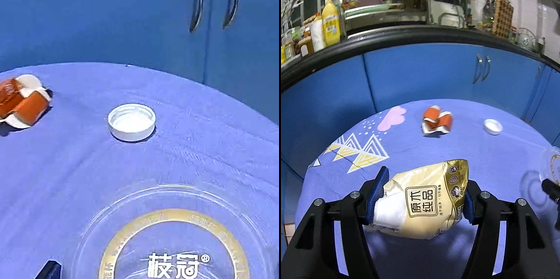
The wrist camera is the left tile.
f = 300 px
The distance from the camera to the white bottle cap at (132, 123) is 25 centimetres.
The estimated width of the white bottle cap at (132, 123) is 4 centimetres.
